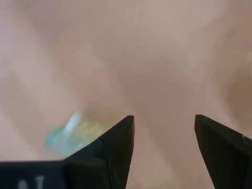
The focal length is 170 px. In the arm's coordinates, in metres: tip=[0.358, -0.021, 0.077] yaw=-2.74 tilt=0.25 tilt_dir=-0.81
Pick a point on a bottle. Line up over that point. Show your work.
Bottle: pixel (73, 134)
Spot straight below the gripper: (166, 101)
Gap right in the picture: about -0.111 m
Gap up in the picture: about -0.041 m
Picture right, in the arm's axes = (cos(yaw), sin(yaw)) = (cos(-2.74), sin(-2.74)) = (-0.920, -0.391)
Picture up, in the arm's axes = (-sin(yaw), cos(yaw)) = (0.391, -0.920)
Move = gap right * picture right + gap up * picture up = -0.111 * (-0.920, -0.391) + (-0.041) * (0.391, -0.920) = (0.086, 0.081) m
Target = tip + move = (0.358, -0.021) + (0.086, 0.081) = (0.444, 0.060) m
Distance to move = sqrt(0.086^2 + 0.081^2) = 0.118 m
Lined up before moving (within 0.02 m)? 0.118 >= 0.02, so no
